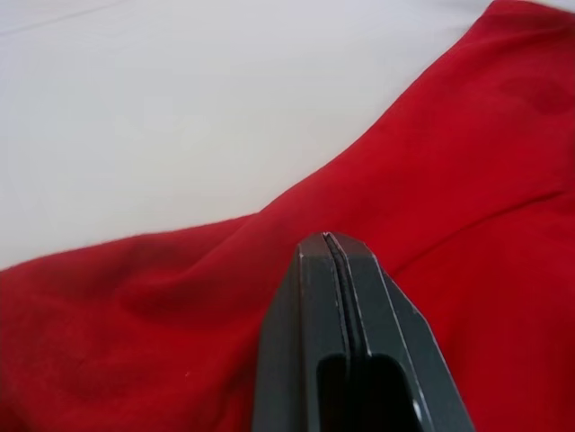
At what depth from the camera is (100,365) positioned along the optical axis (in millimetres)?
76

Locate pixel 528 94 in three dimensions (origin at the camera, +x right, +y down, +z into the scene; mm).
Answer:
(121, -60, 174)

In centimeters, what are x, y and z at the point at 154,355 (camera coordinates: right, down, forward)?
(-3.1, 3.2, 8.0)

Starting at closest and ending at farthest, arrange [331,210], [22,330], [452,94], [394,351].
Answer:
[394,351]
[22,330]
[331,210]
[452,94]

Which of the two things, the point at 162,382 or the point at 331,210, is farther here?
the point at 331,210

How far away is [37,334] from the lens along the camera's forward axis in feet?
0.258

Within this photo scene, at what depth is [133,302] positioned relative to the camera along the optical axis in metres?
0.088

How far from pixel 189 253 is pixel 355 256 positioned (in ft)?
0.161

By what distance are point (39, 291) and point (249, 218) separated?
5.9cm

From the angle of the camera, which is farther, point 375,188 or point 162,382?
point 375,188

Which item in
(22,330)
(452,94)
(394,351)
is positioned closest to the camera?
(394,351)

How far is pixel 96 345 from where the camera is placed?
0.261ft

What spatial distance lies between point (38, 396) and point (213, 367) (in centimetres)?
3.5

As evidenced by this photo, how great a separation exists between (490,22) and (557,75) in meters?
0.054

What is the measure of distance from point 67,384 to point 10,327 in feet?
0.066

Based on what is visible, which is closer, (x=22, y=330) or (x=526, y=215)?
(x=22, y=330)

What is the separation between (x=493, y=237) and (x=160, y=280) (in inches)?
4.08

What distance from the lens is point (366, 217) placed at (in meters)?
0.112

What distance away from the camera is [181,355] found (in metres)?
0.081

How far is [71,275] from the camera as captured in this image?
0.090 meters

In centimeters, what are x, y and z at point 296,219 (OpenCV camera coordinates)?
(0.3, 0.1, 10.9)

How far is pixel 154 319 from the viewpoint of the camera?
8.6 centimetres

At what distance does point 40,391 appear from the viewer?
7.1cm
